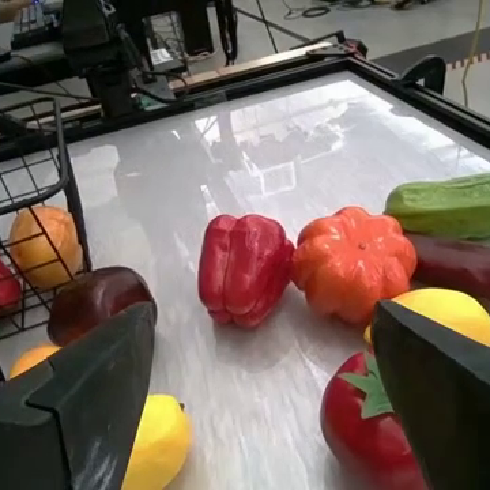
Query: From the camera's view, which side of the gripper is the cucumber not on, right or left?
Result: left
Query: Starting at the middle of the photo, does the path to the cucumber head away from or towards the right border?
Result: towards
